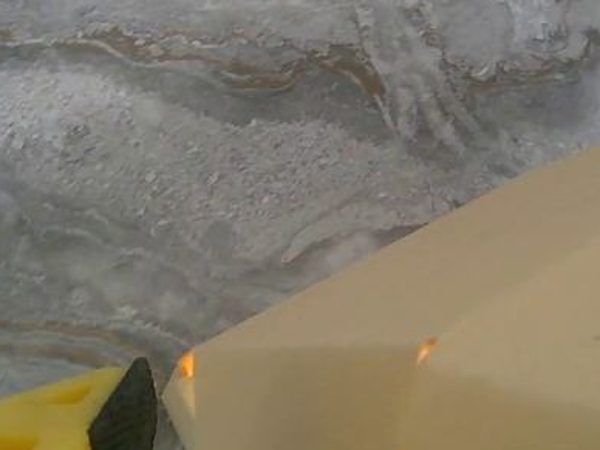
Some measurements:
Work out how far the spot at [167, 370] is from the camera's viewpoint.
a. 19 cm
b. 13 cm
a
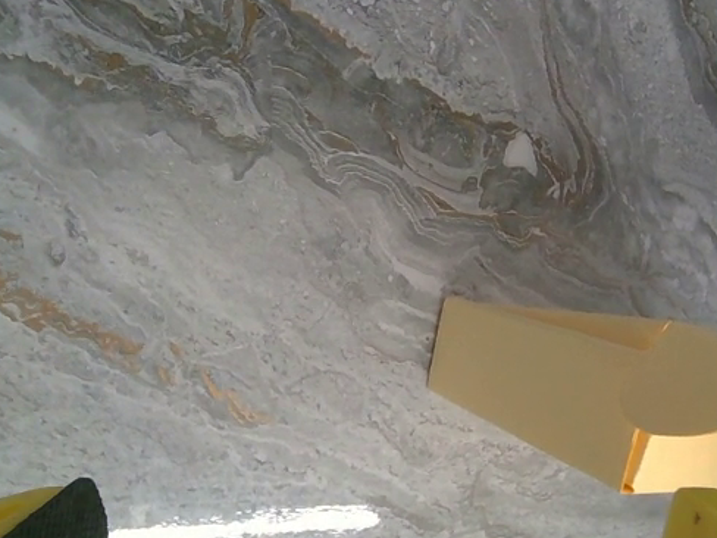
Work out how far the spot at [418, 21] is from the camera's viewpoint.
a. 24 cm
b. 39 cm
a
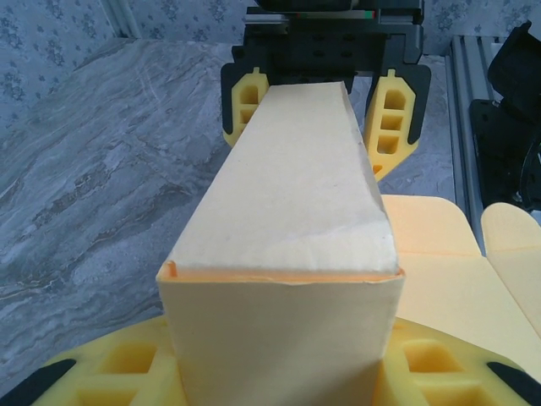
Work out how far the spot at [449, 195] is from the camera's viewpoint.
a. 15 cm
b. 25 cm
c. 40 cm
c
